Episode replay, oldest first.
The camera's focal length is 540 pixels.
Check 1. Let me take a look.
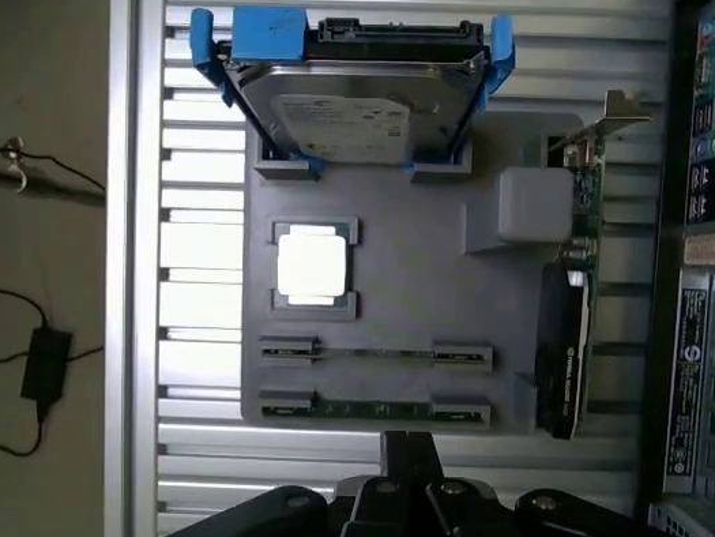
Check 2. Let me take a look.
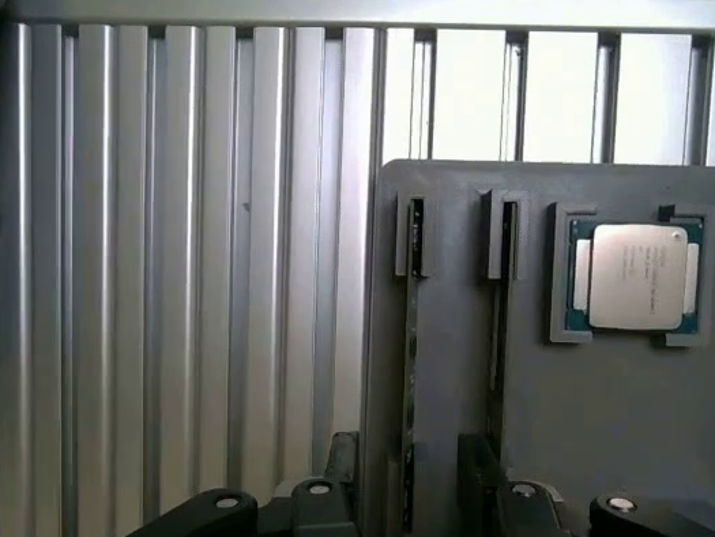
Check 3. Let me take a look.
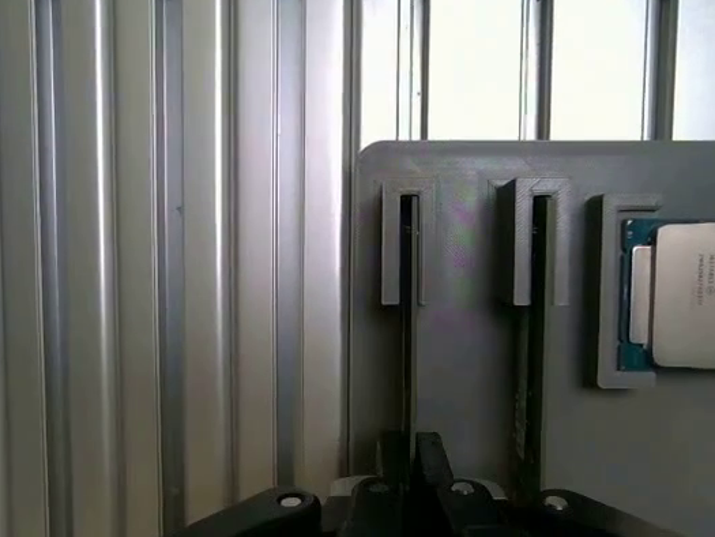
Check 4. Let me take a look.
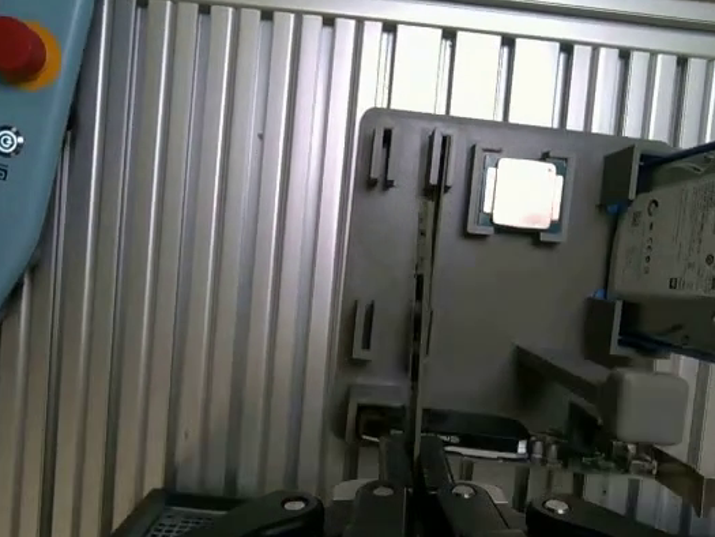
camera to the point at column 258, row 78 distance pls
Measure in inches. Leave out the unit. 14.1
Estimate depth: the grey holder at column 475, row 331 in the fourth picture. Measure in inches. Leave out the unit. 13.7
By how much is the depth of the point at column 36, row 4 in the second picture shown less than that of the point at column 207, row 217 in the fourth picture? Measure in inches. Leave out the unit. 3.9
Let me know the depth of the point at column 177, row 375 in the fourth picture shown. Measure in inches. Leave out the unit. 13.9
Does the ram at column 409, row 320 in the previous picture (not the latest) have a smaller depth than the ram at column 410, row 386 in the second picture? yes
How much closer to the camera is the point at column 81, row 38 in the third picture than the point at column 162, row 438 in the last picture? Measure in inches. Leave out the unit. 6.5
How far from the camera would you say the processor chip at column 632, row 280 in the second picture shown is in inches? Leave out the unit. 8.4
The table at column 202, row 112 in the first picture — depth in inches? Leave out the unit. 14.3
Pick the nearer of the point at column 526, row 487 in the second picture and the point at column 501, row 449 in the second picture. point at column 526, row 487 in the second picture
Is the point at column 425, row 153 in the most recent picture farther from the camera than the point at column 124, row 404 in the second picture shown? yes
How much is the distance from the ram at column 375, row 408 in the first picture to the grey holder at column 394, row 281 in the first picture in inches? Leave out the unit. 3.3
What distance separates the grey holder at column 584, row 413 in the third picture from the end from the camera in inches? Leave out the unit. 9.0
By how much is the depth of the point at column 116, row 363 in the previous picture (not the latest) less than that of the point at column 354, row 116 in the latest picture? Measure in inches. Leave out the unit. 6.8
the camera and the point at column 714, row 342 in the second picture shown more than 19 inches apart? no
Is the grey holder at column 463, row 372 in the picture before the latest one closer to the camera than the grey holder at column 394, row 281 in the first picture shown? yes
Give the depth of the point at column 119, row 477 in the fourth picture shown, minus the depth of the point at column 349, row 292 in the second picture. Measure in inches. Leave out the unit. 4.1
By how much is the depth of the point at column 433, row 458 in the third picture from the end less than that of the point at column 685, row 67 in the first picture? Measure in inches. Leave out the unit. 3.6
